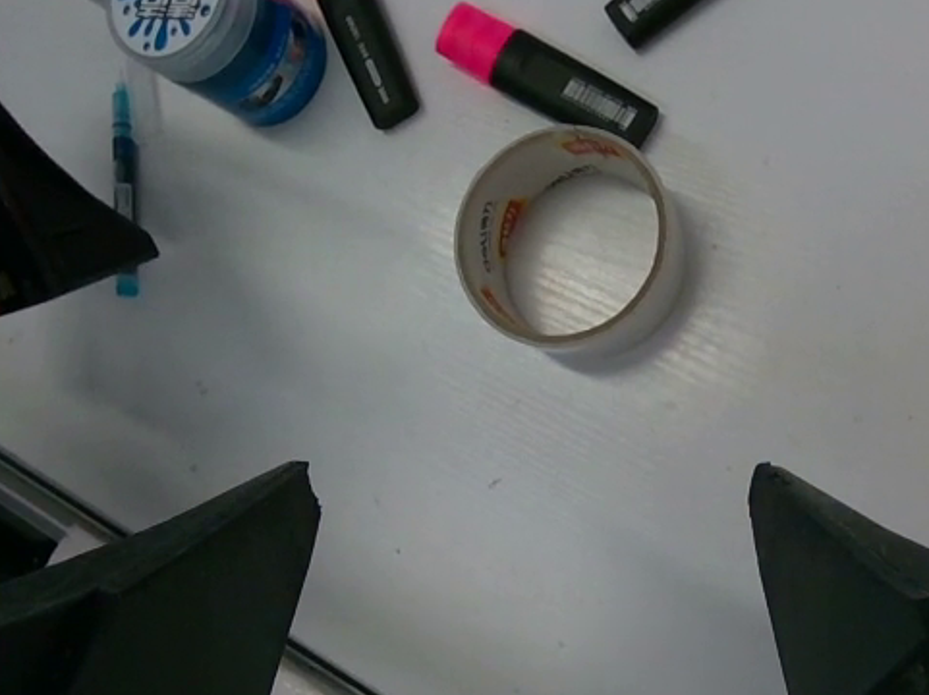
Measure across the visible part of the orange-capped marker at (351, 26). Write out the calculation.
Actual size ≈ 2.9 cm
Edges: (330, 36), (385, 13)
Size in pixels = √((385 - 330)² + (36 - 13)²) = 60 px
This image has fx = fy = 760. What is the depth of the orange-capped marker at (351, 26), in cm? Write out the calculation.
Distance from the camera = focal length · actual size / size in pixels = 760 · 2.9 / 60 = 36.7 cm
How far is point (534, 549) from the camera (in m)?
0.32
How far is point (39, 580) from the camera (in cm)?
8.9
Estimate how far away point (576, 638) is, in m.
0.32
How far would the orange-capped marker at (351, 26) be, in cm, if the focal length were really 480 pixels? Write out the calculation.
Distance from the camera = focal length · actual size / size in pixels = 480 · 2.9 / 60 = 23.2 cm
